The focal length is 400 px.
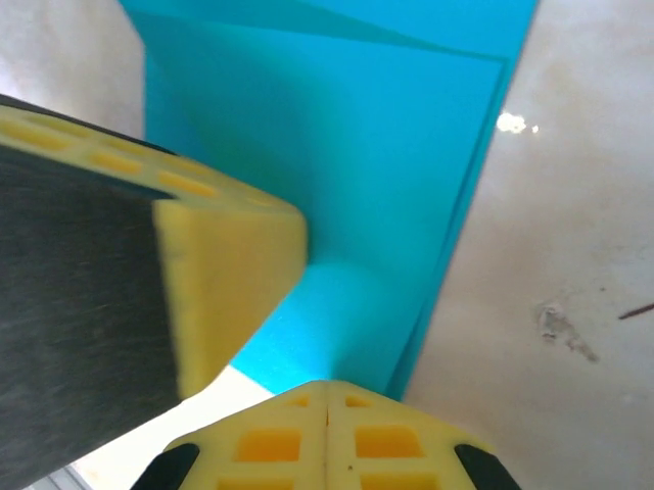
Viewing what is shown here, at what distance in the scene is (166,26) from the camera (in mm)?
102

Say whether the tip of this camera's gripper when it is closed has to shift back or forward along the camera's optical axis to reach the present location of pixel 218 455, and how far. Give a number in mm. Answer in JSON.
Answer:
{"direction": "back", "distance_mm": 32}

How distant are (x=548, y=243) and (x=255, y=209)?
0.05 metres

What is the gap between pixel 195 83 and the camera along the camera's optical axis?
10.1 centimetres

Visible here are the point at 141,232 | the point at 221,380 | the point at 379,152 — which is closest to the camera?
the point at 141,232

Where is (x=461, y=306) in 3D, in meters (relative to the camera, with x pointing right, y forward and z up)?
(0.026, 0.078, -0.011)

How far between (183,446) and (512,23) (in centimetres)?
8.5

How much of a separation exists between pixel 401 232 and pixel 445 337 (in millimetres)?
23

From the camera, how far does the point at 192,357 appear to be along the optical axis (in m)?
0.07

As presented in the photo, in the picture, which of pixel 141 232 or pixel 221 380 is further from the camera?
pixel 221 380

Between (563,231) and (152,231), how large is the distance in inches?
2.51

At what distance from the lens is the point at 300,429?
0.07 metres

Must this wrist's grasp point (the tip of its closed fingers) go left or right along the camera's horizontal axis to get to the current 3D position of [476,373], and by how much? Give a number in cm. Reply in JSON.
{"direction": "right", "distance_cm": 2.9}

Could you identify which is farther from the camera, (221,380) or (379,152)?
(221,380)

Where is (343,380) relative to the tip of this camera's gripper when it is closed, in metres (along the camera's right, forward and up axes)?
(0.003, 0.005, 0.003)

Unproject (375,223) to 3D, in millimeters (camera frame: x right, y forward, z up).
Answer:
(10, 84, 5)

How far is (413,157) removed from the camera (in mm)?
76

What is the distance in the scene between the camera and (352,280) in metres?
0.09

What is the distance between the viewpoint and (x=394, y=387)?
0.297 ft

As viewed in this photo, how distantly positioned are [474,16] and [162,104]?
0.08 metres

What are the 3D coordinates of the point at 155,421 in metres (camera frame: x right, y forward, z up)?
(-0.067, 0.156, -0.067)

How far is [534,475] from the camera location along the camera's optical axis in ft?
0.25

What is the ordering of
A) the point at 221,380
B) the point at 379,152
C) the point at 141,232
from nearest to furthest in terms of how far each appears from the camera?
the point at 141,232, the point at 379,152, the point at 221,380

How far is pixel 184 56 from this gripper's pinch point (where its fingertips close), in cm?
9.3

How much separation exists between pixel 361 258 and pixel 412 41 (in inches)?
1.70

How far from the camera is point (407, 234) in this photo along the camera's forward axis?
80mm
